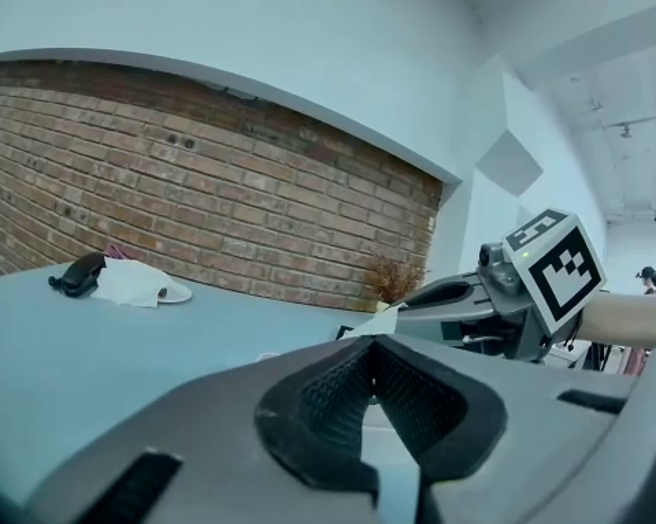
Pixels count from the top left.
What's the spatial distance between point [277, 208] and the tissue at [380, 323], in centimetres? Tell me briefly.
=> Straight line: 61.7 cm.
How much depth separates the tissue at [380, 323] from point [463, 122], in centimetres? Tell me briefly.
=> About 52.8 cm.
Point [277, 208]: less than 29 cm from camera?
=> nope
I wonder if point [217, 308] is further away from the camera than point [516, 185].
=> nope
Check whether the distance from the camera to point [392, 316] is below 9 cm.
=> nope
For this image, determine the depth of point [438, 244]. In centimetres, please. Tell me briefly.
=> Roughly 85.1 cm from the viewpoint.
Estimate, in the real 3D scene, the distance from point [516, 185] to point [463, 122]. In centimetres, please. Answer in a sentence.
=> It's about 42.9 cm.
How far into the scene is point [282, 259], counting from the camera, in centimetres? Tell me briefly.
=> Depth: 74.1 cm.
